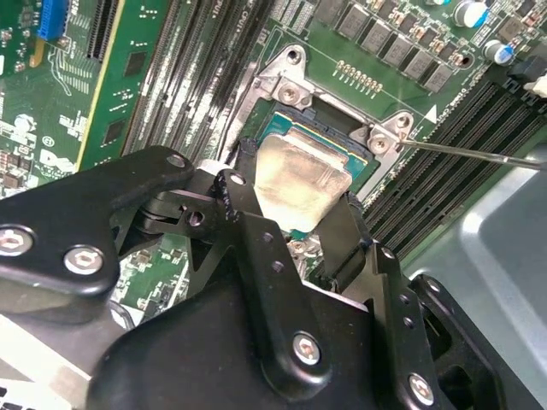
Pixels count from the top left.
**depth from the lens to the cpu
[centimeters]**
14.4 cm

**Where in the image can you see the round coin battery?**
not in this picture

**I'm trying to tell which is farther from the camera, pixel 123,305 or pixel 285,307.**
pixel 123,305

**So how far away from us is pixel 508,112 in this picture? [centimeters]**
14.5 cm

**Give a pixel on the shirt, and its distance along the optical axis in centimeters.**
can't see any shirt

